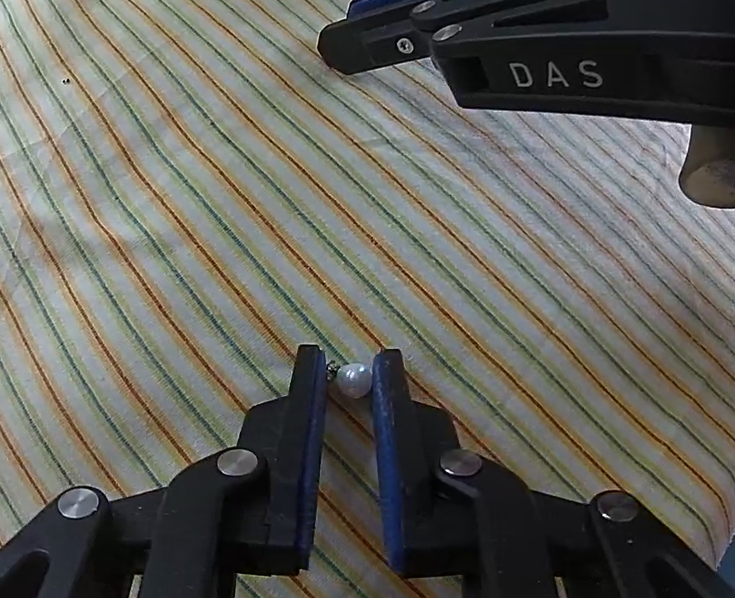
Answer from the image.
### In this image, which is closer: the point at (728, 333) or the yellow striped cloth at (51, 173)?
the yellow striped cloth at (51, 173)

### what depth is the point at (552, 59) at
about 79mm

### Which is nearest the camera out of the point at (551, 224) and the point at (459, 429)?
the point at (459, 429)

### What is the depth value of the point at (230, 57)?
about 157mm

### is the point at (99, 324) closer than 300mm to the camera
Return a boolean.
true

### Estimate how far from the lens the point at (37, 327) is.
about 115mm

### What distance separates the point at (230, 57) from the yellow striped cloth at (51, 173)?
about 72mm

### How much is the distance from the point at (552, 59) to the point at (728, 333)?
about 135mm

